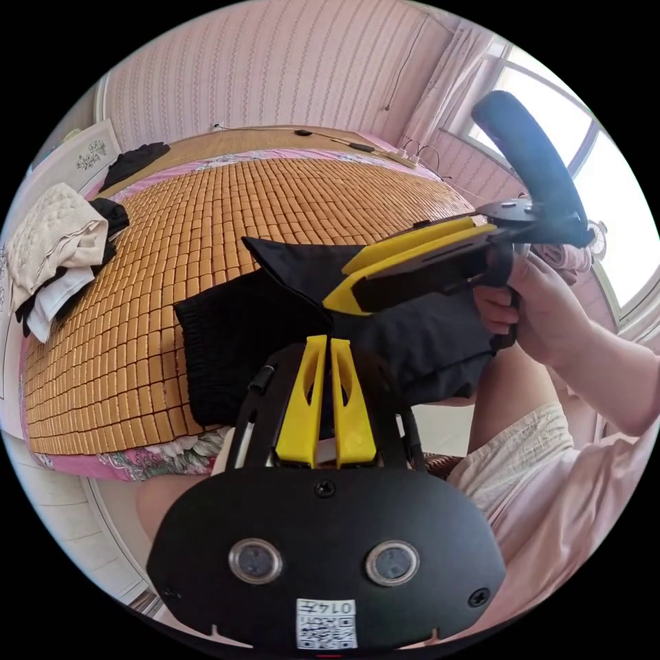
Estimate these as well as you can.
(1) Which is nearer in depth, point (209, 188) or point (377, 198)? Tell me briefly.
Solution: point (209, 188)
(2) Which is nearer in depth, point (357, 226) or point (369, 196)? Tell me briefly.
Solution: point (357, 226)
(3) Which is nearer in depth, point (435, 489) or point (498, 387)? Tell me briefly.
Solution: point (435, 489)
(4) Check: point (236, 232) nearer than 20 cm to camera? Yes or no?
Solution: no
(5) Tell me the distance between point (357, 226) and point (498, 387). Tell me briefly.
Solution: 49.0 cm
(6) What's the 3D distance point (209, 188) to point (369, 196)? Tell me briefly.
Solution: Straight line: 50.9 cm.
